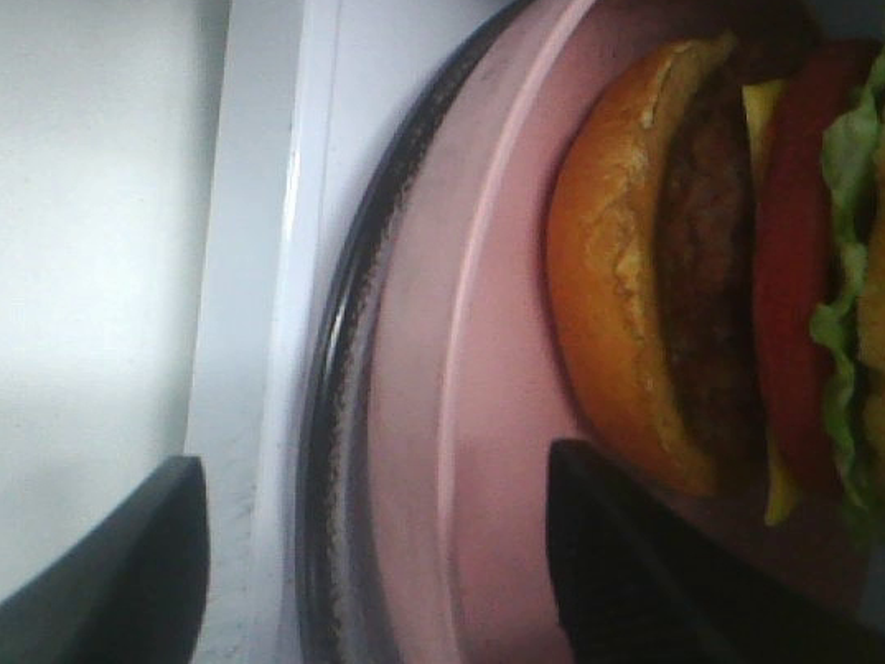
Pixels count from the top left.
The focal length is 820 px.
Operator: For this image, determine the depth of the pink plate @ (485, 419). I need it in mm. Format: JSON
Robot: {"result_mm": 173}
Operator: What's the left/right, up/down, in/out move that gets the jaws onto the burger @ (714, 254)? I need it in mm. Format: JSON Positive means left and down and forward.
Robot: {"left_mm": -65, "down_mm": -23, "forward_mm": 45}
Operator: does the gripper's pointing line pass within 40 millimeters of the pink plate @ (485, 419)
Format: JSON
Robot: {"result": true}
